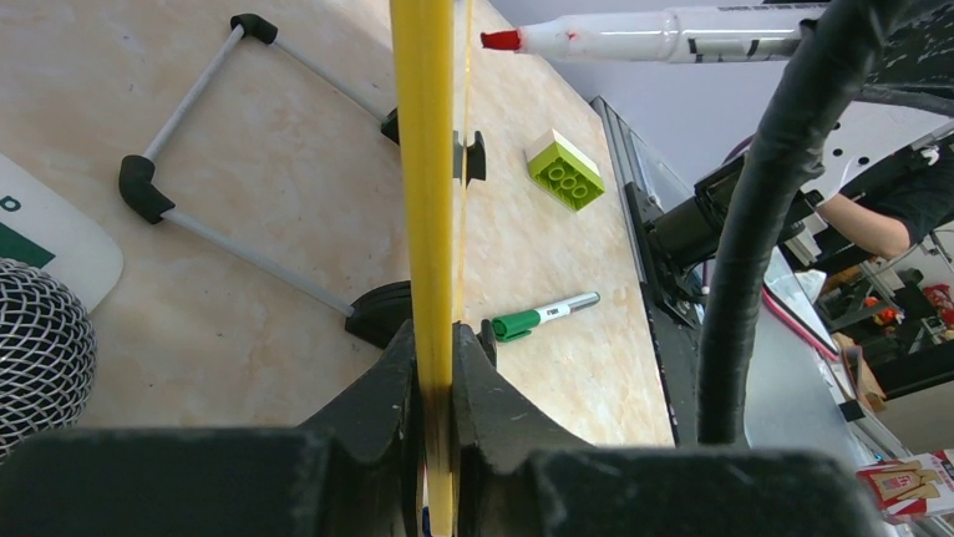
From where the picture was taken, the marker near column 710, row 34 is about 10cm away.
Taken left-right from the claw, the marker near column 710, row 34 is located 5cm right.
